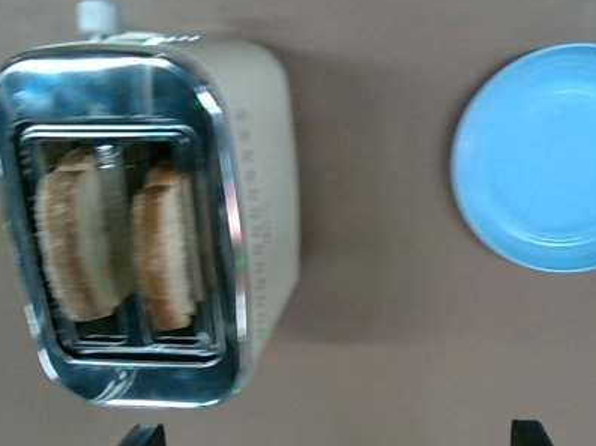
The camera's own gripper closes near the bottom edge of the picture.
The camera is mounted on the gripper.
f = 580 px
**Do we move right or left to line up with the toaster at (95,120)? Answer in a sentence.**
For alignment with the toaster at (95,120), the direction of travel is left.

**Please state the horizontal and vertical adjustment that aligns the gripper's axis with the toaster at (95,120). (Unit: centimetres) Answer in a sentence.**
The sideways and vertical offset from the gripper's axis to the toaster at (95,120) is 15.7cm to the left and 10.1cm up.

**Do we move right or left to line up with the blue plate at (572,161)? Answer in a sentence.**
For alignment with the blue plate at (572,161), the direction of travel is right.

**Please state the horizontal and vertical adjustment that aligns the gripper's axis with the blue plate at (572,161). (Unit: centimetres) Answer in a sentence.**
The alignment correction needed for the blue plate at (572,161) in the end effector's frame is 17.9cm to the right and 7.7cm up.

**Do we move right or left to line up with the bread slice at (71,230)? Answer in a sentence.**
For alignment with the bread slice at (71,230), the direction of travel is left.

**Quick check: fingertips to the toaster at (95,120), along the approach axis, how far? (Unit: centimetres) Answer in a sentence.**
Counting only the direction the gripper points, the toaster at (95,120) is ahead of the jaw tips by 18.7cm.

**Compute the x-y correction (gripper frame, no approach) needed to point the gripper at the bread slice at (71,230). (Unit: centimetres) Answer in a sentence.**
The sideways and vertical offset from the gripper's axis to the bread slice at (71,230) is 16.1cm to the left and 3.9cm up.

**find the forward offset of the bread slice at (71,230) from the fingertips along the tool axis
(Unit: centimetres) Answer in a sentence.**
To be level with the bread slice at (71,230), the gripper must still advance 16.2cm.

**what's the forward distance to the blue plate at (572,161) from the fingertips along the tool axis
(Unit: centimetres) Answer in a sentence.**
The forward distance from the fingertips along the approach axis to the blue plate at (572,161) is 35.1cm.

